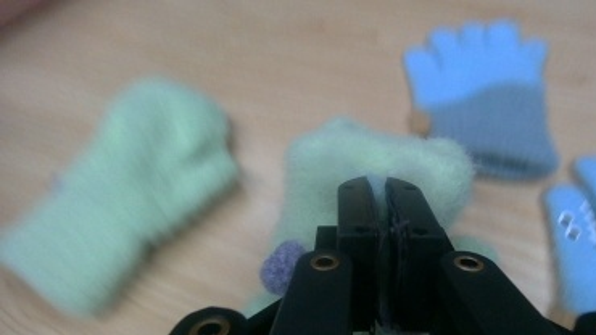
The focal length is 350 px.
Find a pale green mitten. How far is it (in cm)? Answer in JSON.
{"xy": [155, 166], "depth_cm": 15.9}
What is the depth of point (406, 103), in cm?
20.7
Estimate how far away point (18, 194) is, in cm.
17.9
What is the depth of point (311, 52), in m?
0.238
